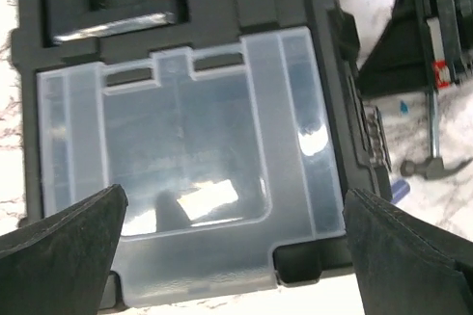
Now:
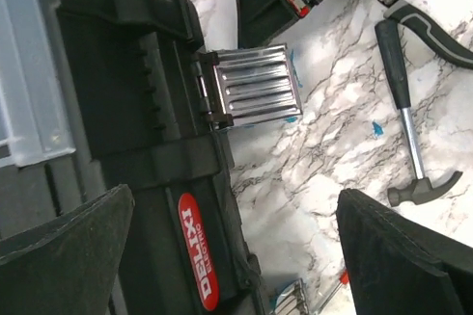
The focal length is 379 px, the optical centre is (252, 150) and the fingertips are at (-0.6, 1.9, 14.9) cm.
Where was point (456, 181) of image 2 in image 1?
[462, 169]
